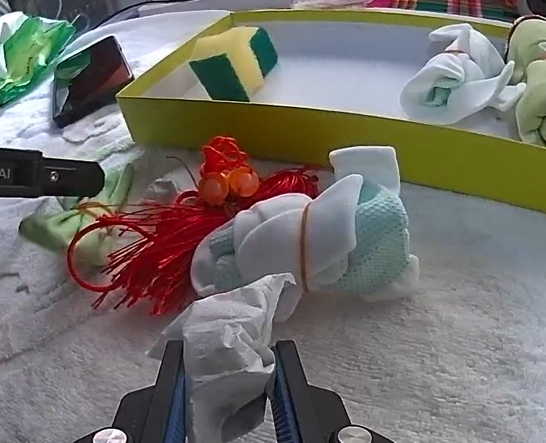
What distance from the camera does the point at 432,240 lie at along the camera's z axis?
0.573 feet

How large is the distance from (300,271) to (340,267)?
14 millimetres

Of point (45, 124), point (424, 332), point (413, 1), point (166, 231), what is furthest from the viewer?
point (413, 1)

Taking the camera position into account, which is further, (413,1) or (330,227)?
(413,1)

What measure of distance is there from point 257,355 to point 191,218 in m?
0.089

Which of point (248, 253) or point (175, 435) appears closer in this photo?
point (175, 435)

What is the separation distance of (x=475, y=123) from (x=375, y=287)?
5.21 inches

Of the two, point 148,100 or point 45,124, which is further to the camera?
point 45,124

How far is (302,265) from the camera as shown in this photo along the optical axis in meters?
0.145

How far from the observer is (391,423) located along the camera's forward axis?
0.402ft

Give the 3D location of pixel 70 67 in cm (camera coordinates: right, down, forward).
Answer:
(-20.5, -16.3, 40.0)

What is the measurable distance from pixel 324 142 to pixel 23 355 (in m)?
0.167

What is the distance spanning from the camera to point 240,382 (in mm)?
101

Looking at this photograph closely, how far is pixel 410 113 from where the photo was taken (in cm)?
22.4

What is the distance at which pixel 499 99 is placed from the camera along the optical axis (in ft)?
0.664

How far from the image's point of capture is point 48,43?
0.438 meters

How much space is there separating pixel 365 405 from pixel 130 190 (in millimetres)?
173

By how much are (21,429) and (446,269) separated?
6.96 inches

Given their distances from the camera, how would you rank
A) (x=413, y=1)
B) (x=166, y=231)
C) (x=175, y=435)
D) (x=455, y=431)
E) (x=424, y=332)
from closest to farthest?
(x=175, y=435) → (x=455, y=431) → (x=424, y=332) → (x=166, y=231) → (x=413, y=1)

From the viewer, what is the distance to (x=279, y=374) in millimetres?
100

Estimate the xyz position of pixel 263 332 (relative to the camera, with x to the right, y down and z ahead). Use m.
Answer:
(-0.002, 0.029, 0.112)

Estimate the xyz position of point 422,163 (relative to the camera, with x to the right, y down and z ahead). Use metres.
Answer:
(0.067, -0.026, 0.187)

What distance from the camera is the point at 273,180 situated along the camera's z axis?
19.0cm
